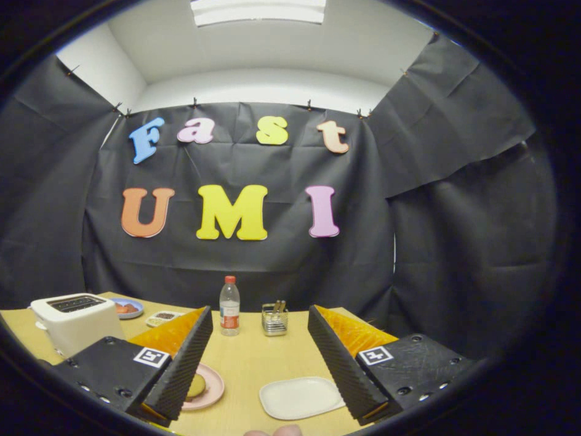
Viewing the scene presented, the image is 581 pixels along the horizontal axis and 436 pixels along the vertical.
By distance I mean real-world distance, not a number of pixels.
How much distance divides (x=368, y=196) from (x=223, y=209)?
31.56 inches

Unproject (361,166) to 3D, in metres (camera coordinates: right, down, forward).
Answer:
(0.444, -0.359, 1.129)

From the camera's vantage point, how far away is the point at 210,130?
1025 millimetres

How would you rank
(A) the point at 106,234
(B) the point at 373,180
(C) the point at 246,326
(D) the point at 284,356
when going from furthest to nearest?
(B) the point at 373,180, (A) the point at 106,234, (C) the point at 246,326, (D) the point at 284,356

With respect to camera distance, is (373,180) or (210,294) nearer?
(210,294)

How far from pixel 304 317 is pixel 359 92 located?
2031mm

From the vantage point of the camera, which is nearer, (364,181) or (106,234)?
(106,234)

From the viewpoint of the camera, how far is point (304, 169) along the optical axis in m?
1.09

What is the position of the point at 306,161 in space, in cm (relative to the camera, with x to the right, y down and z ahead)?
(9.7, -37.5, 110.2)

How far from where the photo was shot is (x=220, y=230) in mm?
937

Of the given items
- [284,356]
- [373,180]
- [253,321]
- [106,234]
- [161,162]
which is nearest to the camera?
[284,356]

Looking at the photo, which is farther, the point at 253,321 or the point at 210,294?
the point at 210,294

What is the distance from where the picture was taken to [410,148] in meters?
0.84

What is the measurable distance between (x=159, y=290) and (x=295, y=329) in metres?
0.69

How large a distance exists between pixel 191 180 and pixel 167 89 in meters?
1.32

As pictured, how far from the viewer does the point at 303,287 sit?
3.155 ft

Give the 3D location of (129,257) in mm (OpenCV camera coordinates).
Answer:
(-817, 236, 748)

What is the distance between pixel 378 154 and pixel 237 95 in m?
1.14

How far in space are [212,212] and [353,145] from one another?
0.97 meters

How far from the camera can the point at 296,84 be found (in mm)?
1322

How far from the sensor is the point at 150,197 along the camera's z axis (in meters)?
0.87

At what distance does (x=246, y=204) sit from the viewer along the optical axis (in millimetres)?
993

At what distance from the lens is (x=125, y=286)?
69.3 cm
